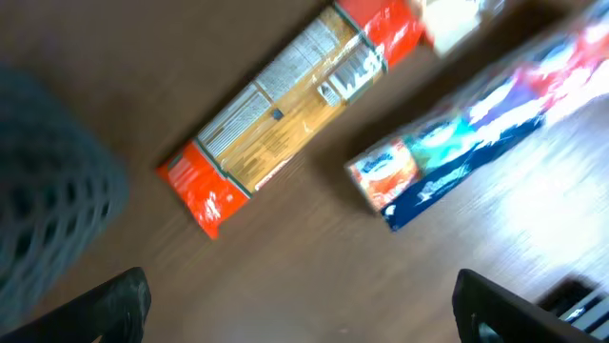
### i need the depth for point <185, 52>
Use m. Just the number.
0.323

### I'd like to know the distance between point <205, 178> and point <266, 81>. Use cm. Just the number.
11.0

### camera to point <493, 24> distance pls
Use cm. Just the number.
30.1

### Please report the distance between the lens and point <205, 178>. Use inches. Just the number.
11.8

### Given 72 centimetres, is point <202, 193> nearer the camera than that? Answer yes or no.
Yes.

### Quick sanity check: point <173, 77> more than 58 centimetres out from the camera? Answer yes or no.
No.

